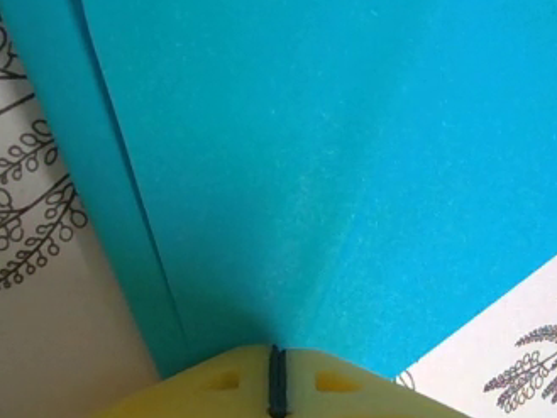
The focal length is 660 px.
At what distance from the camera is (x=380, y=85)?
94mm

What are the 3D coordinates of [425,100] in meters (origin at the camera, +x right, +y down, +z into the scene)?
(0.022, -0.016, 0.099)

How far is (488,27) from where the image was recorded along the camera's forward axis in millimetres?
102

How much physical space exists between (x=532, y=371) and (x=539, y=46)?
0.200ft

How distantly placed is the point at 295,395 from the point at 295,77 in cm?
4.0

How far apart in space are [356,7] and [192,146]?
30 millimetres

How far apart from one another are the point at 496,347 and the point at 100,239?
0.251ft

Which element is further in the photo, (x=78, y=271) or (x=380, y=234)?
(x=380, y=234)

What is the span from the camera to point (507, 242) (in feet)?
0.38

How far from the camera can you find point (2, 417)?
0.265 feet

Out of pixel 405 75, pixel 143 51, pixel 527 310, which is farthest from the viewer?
pixel 527 310

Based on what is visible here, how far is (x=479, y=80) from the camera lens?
10.3 cm

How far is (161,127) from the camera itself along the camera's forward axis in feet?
0.26

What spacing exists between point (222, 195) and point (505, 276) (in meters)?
0.06

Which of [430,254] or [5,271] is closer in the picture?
[5,271]

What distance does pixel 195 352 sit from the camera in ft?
0.29

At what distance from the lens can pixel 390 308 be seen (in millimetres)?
106

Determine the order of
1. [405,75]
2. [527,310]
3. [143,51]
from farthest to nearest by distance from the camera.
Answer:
[527,310]
[405,75]
[143,51]

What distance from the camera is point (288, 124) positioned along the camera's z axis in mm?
88

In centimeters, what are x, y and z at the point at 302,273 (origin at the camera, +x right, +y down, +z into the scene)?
(0.3, 0.9, 9.5)

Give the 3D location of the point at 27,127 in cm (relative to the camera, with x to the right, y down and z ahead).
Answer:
(-2.8, -0.9, 7.3)

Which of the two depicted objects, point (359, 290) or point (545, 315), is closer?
point (359, 290)
